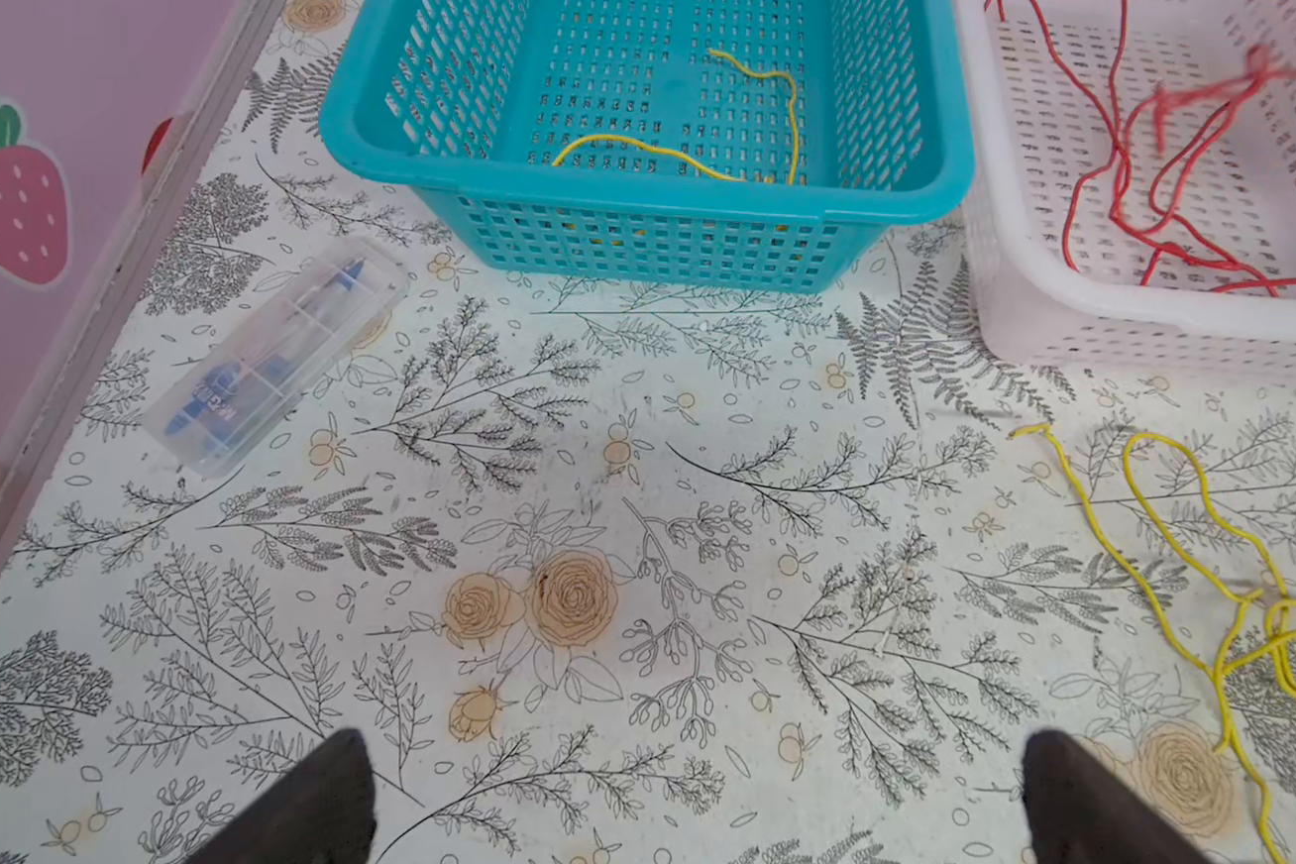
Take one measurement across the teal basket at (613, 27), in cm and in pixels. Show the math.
Real size ≈ 26.3 cm
Edges: (356, 27), (953, 27)
Size in the image = 953 − 356 = 597 px
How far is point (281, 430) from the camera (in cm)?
31.6
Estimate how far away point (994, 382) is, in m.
0.344
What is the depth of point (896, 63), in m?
0.328
